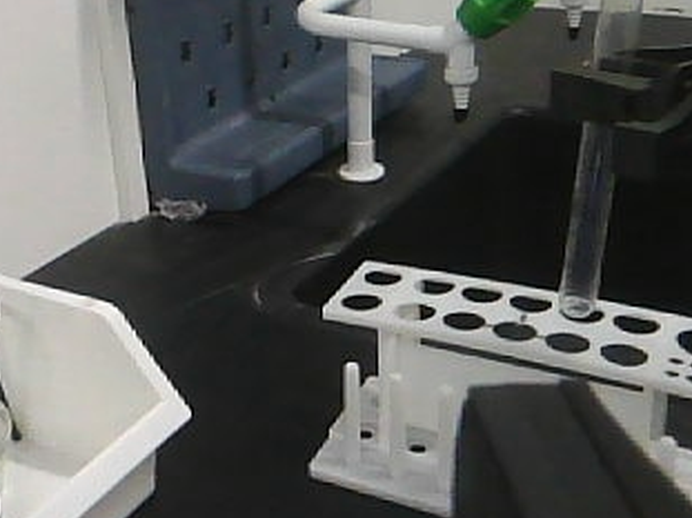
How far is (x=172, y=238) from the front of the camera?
3.179ft

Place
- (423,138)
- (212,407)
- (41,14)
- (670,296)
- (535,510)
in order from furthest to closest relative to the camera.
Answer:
(423,138) > (670,296) > (41,14) > (212,407) > (535,510)

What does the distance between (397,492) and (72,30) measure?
486 millimetres

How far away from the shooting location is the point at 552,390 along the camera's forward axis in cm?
12.7

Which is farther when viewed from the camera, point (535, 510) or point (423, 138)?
point (423, 138)

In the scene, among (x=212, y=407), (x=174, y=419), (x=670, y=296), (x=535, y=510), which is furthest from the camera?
(x=670, y=296)

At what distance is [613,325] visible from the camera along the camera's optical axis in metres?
0.633

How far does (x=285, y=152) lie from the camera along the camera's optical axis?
3.375 ft

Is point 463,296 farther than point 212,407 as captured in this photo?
No

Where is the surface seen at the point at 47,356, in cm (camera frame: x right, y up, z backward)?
(-17.9, -6.0, -65.5)

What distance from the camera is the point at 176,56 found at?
99.1 centimetres

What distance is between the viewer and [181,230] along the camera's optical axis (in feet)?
3.241

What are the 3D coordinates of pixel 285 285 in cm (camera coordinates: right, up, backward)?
(-4.8, -2.2, -88.8)

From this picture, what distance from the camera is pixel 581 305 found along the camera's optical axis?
0.652 meters

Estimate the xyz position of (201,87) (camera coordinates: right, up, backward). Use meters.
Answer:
(-0.136, 0.163, -1.037)

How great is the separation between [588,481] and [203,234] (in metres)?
0.878

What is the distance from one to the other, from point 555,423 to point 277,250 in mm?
830

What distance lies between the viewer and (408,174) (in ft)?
3.576

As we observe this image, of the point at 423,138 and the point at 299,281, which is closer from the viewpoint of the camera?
the point at 299,281

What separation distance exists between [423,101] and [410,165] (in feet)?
0.638

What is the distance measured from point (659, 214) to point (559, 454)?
110.0 centimetres

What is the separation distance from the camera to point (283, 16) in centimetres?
114.1

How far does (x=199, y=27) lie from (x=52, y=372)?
0.458 meters
